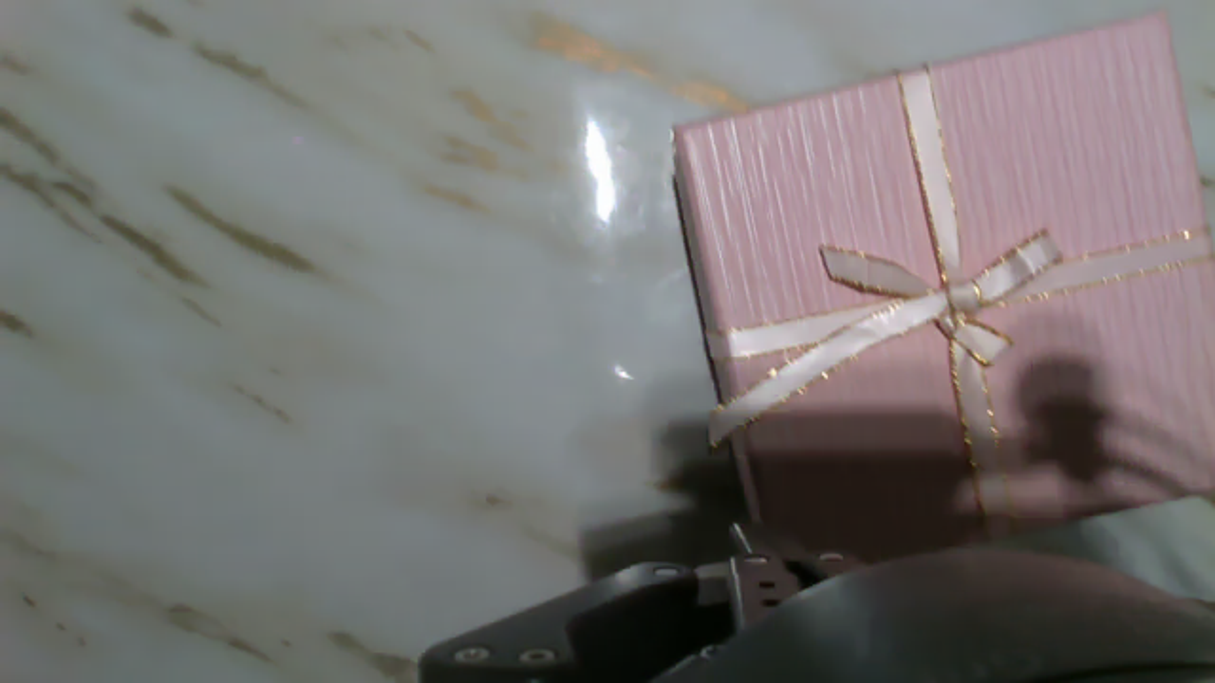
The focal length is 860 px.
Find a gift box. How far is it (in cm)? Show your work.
Position in the image: (946, 230)
Edge pixels: (907, 71), (1001, 534)
Span in the image = sqrt((1001 - 907)**2 + (534 - 71)**2) = 472 px
Actual span ~ 13.7 cm
Depth = focal length * actual span / span in the image = 860 * 13.7 / 472 = 25.0 cm
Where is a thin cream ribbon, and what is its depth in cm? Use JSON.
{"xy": [1031, 274], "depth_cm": 24.5}
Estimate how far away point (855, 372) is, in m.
0.253
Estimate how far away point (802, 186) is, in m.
0.252
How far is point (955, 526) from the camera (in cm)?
25.4
